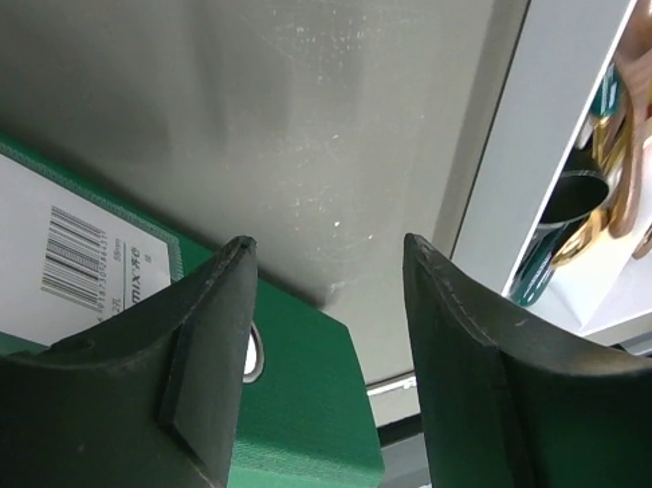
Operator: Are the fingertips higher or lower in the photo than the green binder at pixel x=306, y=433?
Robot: The fingertips are higher in the photo.
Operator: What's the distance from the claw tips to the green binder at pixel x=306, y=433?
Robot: Something like 2.6in.
